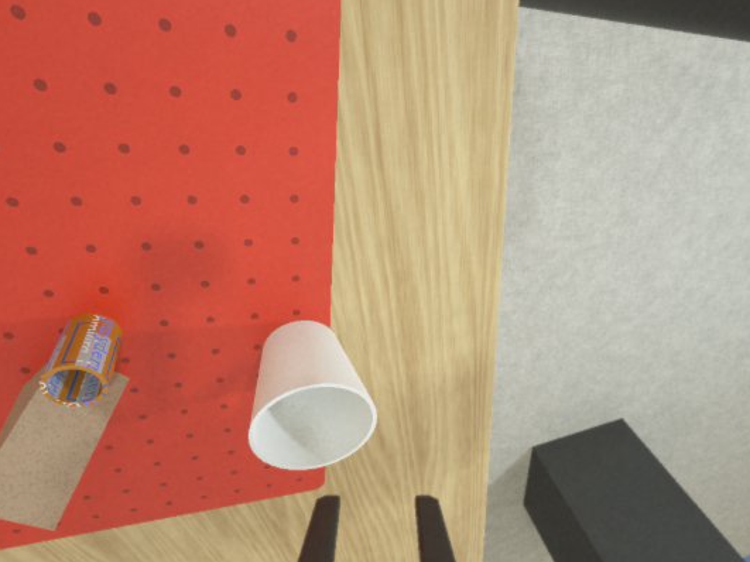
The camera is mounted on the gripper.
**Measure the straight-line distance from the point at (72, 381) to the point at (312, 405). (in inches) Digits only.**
6.8

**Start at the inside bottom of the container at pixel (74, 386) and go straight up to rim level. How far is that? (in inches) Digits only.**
2.0

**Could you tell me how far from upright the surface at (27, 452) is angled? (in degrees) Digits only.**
26

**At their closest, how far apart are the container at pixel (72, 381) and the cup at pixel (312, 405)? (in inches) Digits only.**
3.7

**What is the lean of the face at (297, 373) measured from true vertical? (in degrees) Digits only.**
9

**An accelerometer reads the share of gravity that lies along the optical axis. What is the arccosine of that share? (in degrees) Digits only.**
36

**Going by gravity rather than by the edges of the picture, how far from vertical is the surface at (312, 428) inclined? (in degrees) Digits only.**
9

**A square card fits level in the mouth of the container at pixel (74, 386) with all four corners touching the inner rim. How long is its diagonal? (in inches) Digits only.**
1.2

